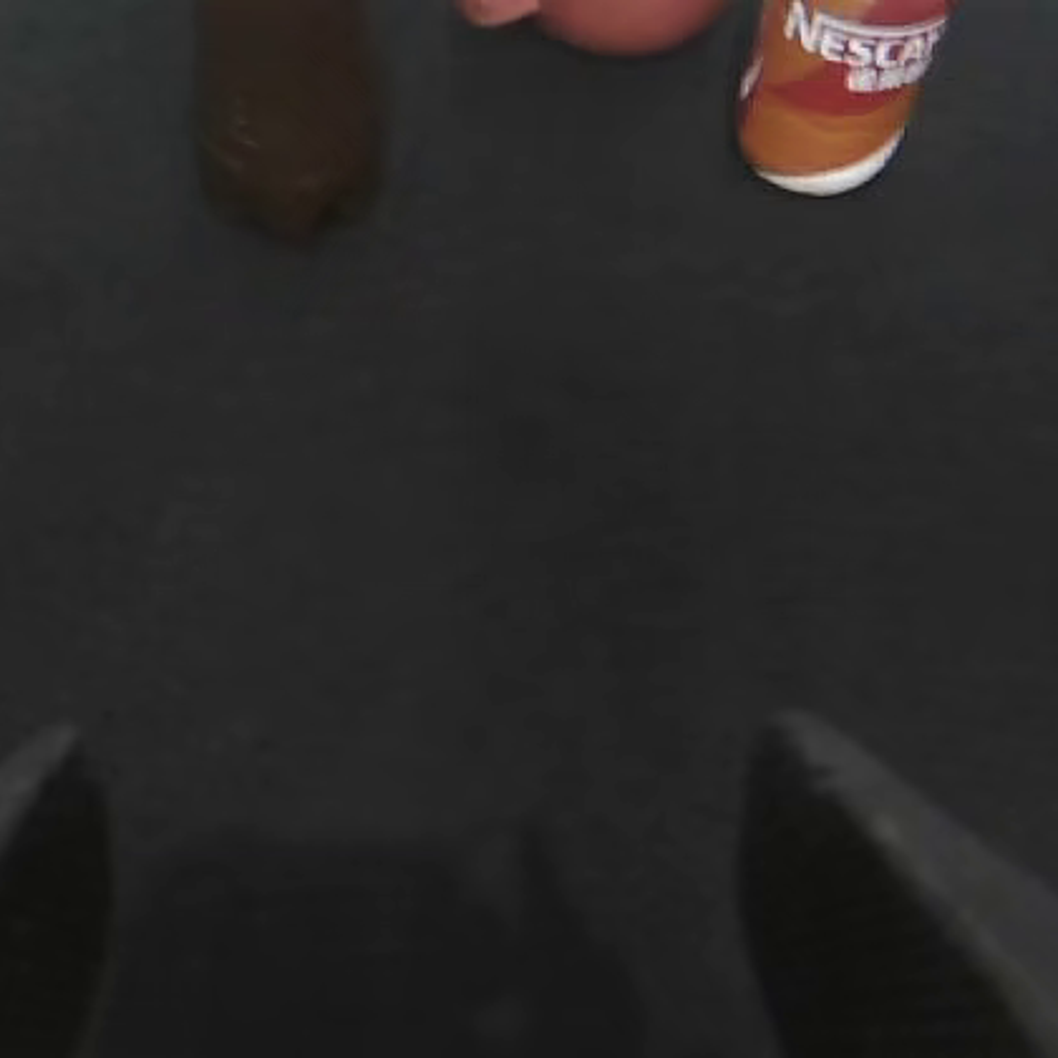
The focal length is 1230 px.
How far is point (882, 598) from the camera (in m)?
0.326
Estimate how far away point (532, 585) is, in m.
0.325
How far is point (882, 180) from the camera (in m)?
0.407
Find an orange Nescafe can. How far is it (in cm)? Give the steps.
Position in the image: (837, 96)
Opposite edges: (739, 98), (915, 98)
Size in the image = 915 - 739 = 176 px
True size ~ 5.4 cm
Distance = focal length * true size / size in the image = 1230 * 5.4 / 176 = 37.7 cm
